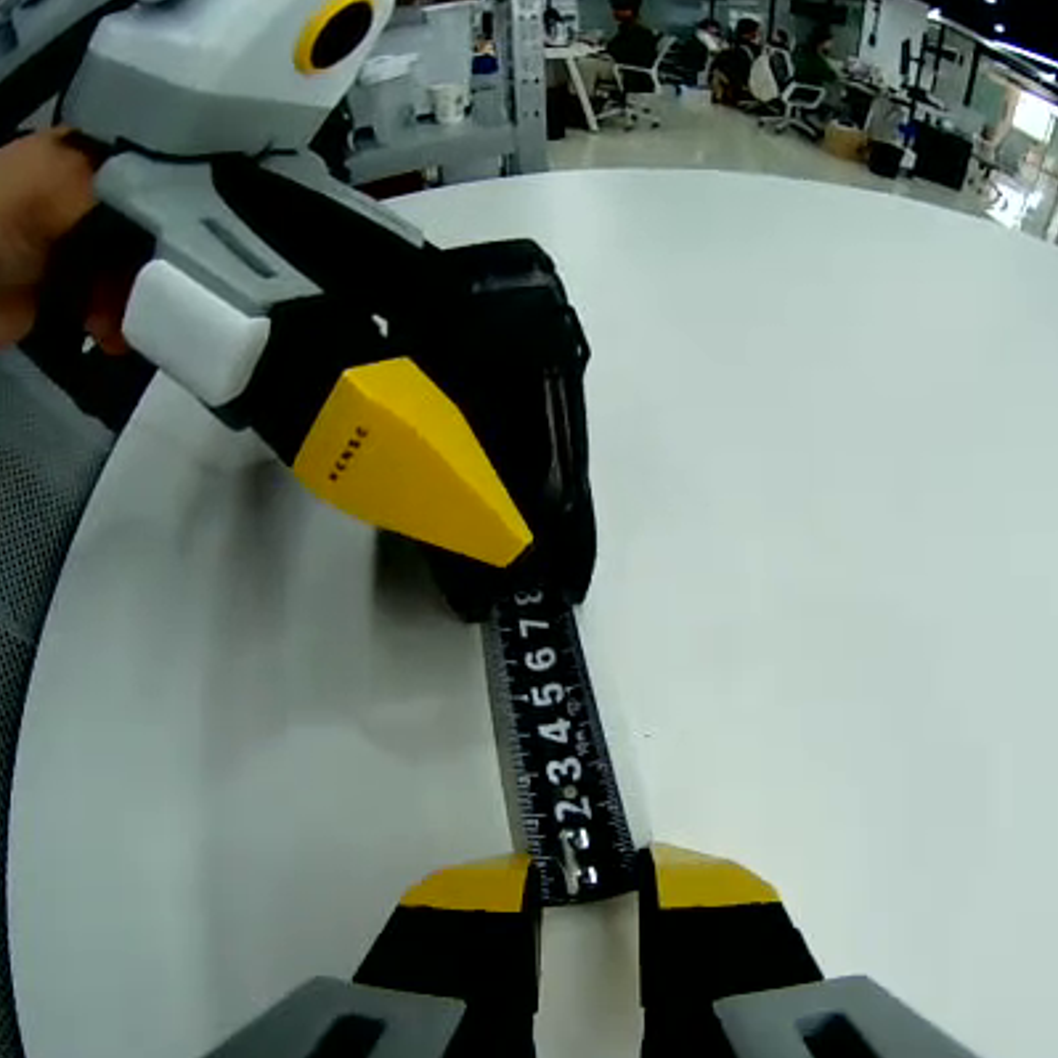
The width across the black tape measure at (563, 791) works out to 0.9 inches.
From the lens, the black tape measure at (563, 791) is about 4.6 inches away.
